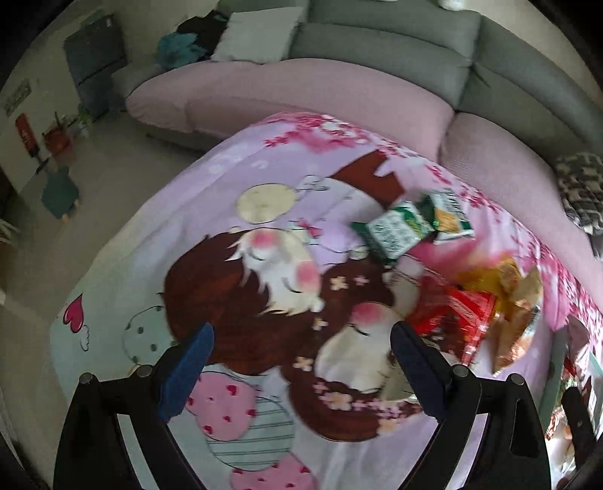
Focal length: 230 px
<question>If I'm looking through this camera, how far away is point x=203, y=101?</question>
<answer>Point x=203, y=101 appears at a camera distance of 569mm.</answer>
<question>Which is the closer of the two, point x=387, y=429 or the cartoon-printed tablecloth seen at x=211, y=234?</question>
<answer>From the camera's viewpoint, the closer of point x=387, y=429 and the cartoon-printed tablecloth seen at x=211, y=234 is point x=387, y=429.</answer>
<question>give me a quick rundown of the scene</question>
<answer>A table with a cartoon-printed cloth has several shiny snack packets on it, with two black gripper fingers in the foreground. Behind it is a long sofa with pink seats and a grey-green back, with cushions and some dark and teal fabric on it.</answer>
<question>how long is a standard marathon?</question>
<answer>about 42.2 km</answer>
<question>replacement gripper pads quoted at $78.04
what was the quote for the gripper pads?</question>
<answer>$78.04</answer>
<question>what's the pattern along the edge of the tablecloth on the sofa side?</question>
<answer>pink blossoms</answer>
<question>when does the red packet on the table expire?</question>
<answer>can't tell from the photo</answer>
